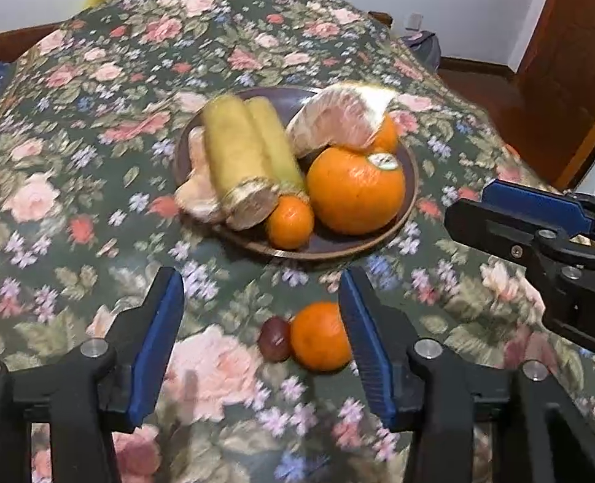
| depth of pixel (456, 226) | 0.152 meters |
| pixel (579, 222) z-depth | 0.139 meters |
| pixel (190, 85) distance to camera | 0.393 meters |
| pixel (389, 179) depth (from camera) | 0.230 meters |
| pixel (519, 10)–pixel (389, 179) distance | 2.311 meters |
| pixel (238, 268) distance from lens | 0.239 meters |
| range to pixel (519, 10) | 1.654 meters |
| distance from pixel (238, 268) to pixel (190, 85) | 0.262 meters |
